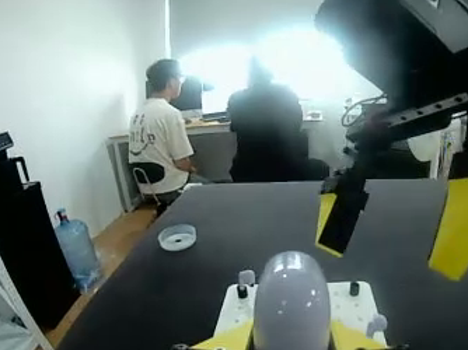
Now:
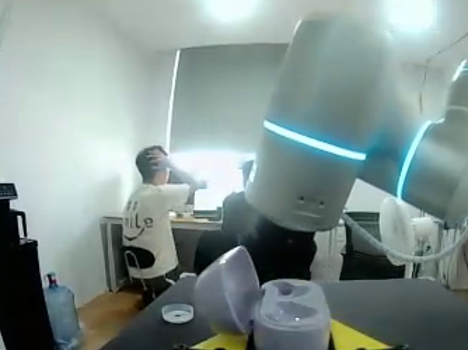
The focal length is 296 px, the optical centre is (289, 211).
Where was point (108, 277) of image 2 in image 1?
[122, 198]
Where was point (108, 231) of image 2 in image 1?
[116, 151]
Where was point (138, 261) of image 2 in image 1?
[147, 176]
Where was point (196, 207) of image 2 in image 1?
[205, 111]
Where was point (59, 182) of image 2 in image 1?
[57, 116]
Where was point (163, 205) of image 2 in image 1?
[167, 114]
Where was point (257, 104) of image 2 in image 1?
out of view
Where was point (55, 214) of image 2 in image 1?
[57, 148]
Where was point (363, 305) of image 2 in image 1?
[396, 212]
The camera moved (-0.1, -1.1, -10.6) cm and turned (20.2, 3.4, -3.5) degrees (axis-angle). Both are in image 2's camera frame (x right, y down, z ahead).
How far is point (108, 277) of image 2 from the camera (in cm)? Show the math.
In image 1: (122, 198)
Lens distortion: too large to triangulate
Depth ≈ 220.7 cm
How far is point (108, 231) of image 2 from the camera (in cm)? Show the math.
In image 1: (116, 151)
Lens distortion: too large to triangulate
Depth ≈ 217.8 cm
